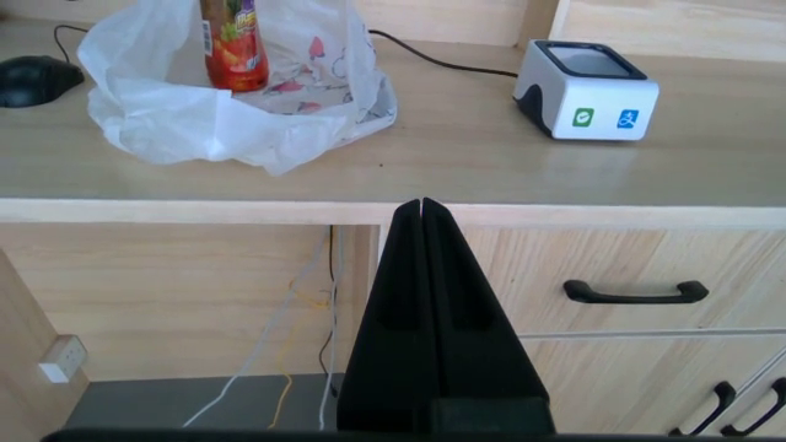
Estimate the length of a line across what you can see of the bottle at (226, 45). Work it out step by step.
Physical span ≈ 5.4 cm
Endpoints: (205, 47), (260, 42)
Span in the image = √((260 − 205)² + (47 − 42)²) = 55 px
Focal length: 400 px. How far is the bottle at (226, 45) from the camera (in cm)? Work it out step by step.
Distance = focal length × physical span ÷ span in the image = 400 × 5.4 ÷ 55 = 39.3 cm
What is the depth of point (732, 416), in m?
0.490
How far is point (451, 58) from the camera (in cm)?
56.4
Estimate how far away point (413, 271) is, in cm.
8.7
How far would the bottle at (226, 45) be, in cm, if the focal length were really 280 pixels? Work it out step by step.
Distance = focal length × physical span ÷ span in the image = 280 × 5.4 ÷ 55 = 27.5 cm
